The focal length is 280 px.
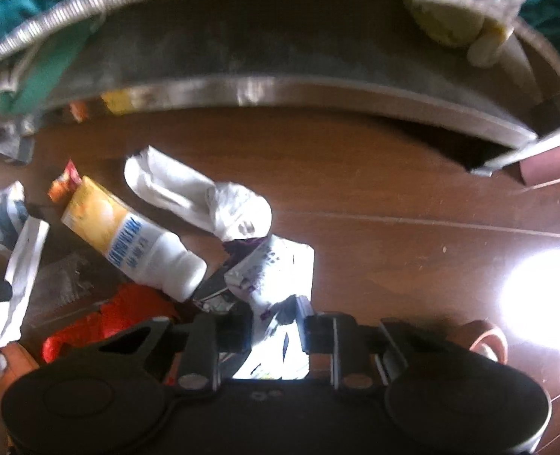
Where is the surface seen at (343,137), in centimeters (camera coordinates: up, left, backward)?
(8.6, -6.0, -25.3)

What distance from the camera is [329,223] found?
24.4 cm

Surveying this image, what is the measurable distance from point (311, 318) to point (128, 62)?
0.188 m

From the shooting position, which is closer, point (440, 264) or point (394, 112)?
point (394, 112)

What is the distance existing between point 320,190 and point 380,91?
113mm

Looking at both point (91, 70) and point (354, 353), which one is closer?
point (354, 353)

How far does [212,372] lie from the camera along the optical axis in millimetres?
59

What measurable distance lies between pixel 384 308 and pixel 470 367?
0.196 metres

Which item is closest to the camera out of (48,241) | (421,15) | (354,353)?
(354,353)

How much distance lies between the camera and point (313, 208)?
0.245 m

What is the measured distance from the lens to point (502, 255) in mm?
247

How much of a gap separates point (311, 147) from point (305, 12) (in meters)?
0.127

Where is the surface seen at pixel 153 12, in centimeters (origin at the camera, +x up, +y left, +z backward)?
(16.2, 9.4, -14.6)

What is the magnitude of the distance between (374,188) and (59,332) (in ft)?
1.188

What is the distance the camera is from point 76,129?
0.810 feet

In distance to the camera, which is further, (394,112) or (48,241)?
(48,241)

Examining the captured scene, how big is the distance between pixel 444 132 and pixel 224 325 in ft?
0.971

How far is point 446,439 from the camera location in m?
0.033

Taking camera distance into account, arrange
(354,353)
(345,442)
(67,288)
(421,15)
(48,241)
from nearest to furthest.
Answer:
(345,442) < (354,353) < (421,15) < (67,288) < (48,241)

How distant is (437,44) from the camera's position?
145 millimetres

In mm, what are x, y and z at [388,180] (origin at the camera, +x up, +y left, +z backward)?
(45, -104, -250)

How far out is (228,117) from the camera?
9.91 inches

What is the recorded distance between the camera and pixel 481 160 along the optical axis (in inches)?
9.19
